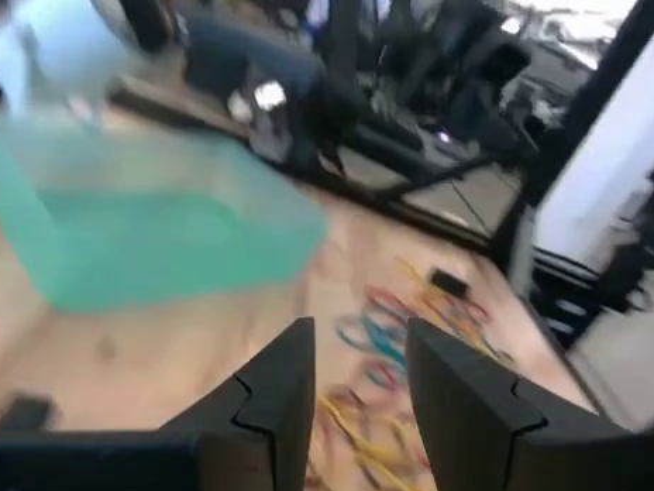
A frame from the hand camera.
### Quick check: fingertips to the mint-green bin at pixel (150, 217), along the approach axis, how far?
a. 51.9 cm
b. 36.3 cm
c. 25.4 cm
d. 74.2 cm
c.

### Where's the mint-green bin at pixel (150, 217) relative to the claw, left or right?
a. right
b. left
b.

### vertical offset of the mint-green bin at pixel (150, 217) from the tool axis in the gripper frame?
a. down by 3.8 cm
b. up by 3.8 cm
a.

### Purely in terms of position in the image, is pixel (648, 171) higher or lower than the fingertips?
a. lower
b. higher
b.

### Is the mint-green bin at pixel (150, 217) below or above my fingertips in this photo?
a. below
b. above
b.

